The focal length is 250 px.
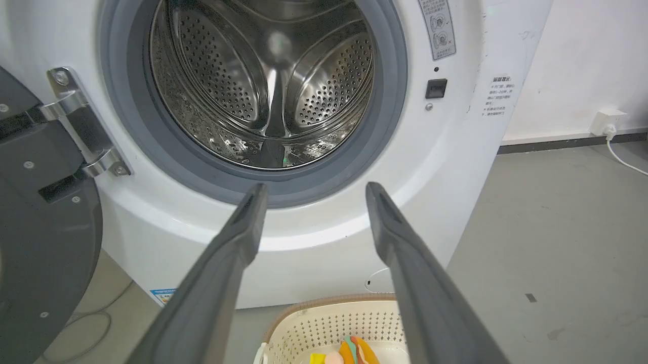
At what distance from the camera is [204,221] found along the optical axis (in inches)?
15.81

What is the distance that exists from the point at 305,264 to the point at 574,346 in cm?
57.3

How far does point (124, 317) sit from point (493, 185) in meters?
1.162

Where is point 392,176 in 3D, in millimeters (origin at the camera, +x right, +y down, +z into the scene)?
(107, -1, 368)

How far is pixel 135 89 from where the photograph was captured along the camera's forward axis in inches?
11.08

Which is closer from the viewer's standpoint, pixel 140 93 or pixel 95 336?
pixel 140 93

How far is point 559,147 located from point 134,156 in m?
1.391

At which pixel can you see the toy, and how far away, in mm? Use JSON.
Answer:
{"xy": [354, 351], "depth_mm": 436}

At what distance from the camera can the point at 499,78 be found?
0.879 ft

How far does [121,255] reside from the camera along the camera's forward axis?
410 mm

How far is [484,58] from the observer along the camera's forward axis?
0.254m

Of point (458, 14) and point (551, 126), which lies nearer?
point (458, 14)

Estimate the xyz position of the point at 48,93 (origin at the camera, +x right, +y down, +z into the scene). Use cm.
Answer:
(-29.9, -9.2, 25.4)

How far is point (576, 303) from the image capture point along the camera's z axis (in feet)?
1.718

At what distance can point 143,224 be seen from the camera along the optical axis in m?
0.368

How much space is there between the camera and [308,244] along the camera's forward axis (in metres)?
0.427

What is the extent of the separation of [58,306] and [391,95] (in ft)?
1.620

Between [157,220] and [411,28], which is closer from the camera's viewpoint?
[411,28]
